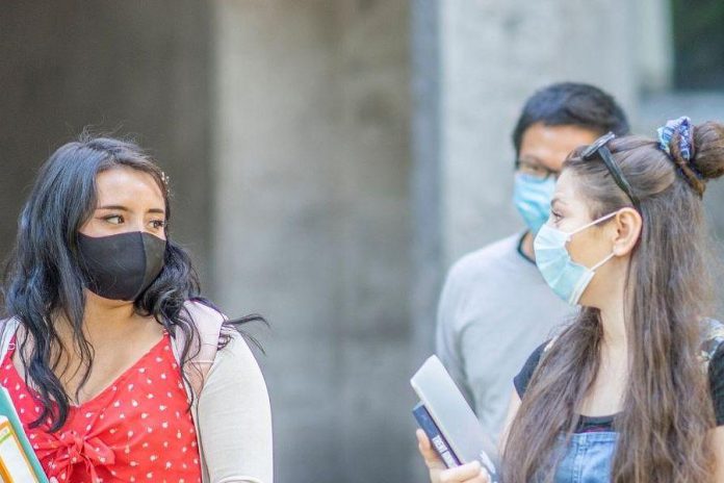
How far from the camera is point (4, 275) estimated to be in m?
7.09

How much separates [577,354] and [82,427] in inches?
50.5

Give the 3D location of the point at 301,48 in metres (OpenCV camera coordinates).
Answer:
(-0.36, -1.14, 15.32)

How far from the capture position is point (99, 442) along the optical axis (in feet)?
19.7

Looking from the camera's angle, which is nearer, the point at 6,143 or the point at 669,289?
the point at 669,289

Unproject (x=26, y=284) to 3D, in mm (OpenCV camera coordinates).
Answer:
(-844, 109, 6531)

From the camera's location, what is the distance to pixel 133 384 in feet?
20.2

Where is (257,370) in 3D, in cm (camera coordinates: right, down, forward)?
(-26, 31, 635)

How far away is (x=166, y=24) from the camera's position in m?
15.3

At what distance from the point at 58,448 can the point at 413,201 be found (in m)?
8.38

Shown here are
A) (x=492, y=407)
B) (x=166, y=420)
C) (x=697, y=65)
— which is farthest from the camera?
(x=697, y=65)

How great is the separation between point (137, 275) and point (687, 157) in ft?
4.50

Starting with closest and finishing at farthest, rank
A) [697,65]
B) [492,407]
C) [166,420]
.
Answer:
[166,420], [492,407], [697,65]

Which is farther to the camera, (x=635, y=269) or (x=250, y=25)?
(x=250, y=25)

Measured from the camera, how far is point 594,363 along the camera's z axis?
6.43 metres

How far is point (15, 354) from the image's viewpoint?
637 centimetres

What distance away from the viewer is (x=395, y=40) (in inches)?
626

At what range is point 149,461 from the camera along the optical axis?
599 centimetres

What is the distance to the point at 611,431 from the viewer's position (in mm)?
6047

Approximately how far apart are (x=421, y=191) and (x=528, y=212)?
4626mm

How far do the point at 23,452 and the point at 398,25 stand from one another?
10485mm

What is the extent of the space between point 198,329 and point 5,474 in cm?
99

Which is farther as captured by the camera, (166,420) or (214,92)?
(214,92)
